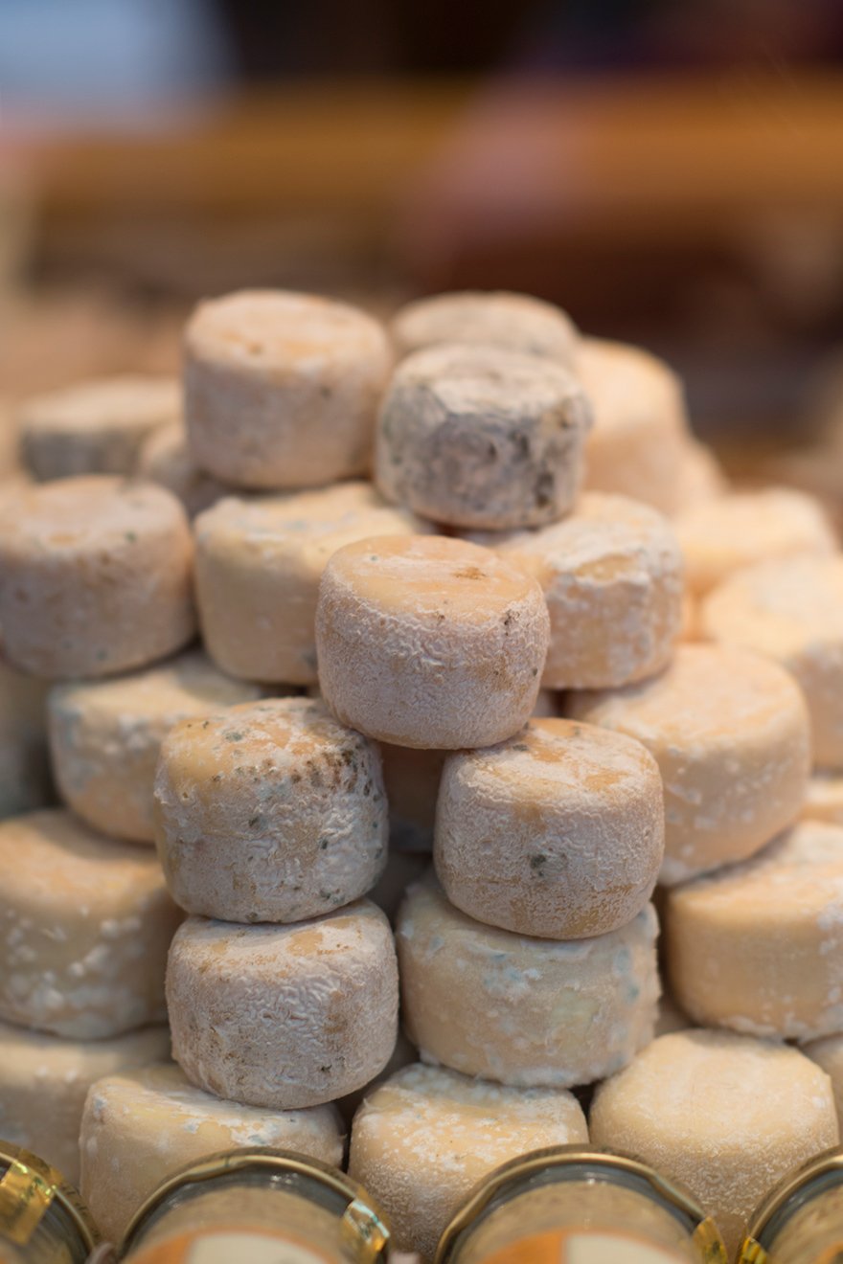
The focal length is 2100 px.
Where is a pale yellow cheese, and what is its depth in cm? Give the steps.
Location: (177, 1137)
Opposite edges: (81, 1149), (336, 1114)
Size in pixels = sqrt((336 - 81)^2 + (1149 - 1114)^2) = 257 px
Real size: about 5.9 cm
Distance = focal length * real size / size in pixels = 2100 * 5.9 / 257 = 48.2 cm
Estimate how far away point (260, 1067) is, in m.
0.47
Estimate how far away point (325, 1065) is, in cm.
47.7
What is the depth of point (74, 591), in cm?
53.2
